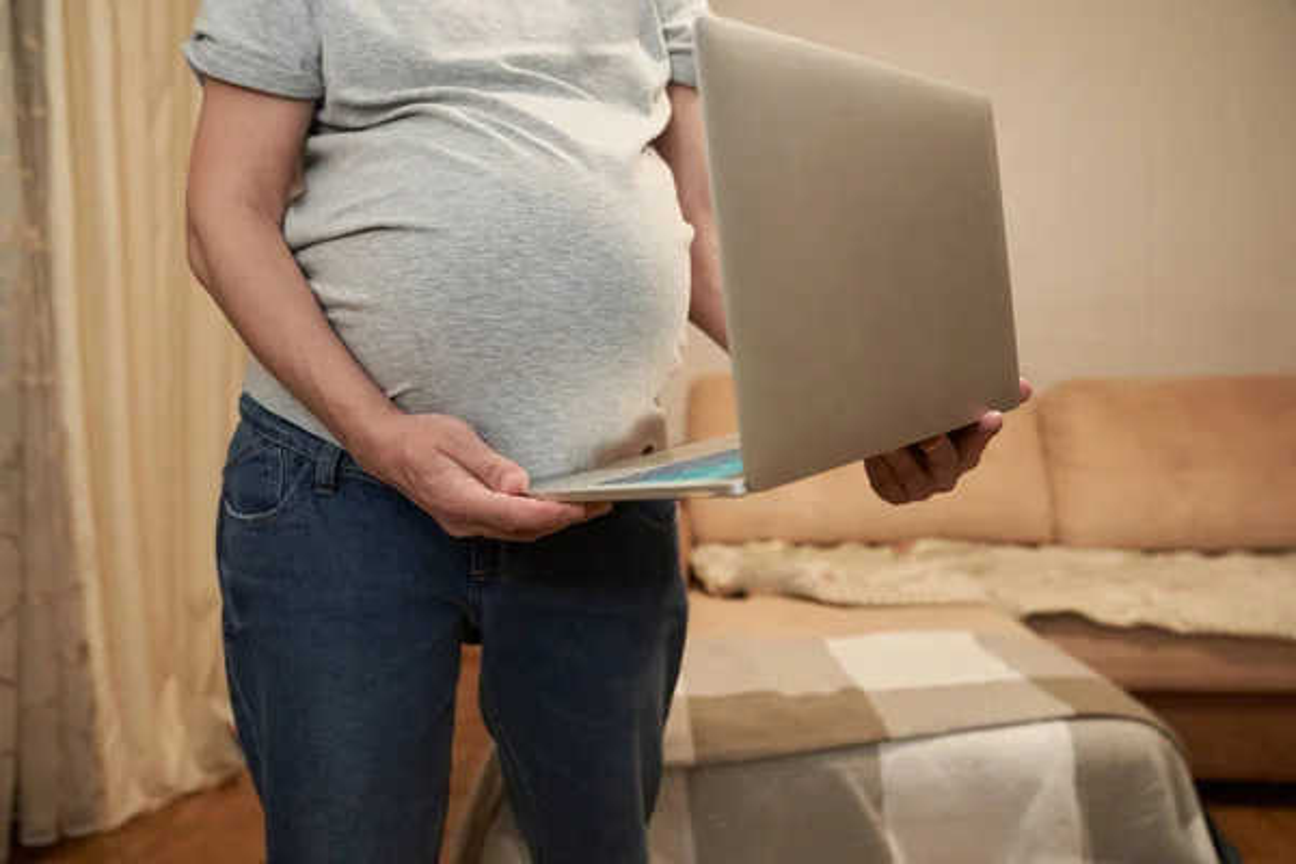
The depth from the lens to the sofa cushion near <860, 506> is 249.8 cm.
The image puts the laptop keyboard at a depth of 74.0 cm.
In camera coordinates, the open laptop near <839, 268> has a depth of 74.1 cm.
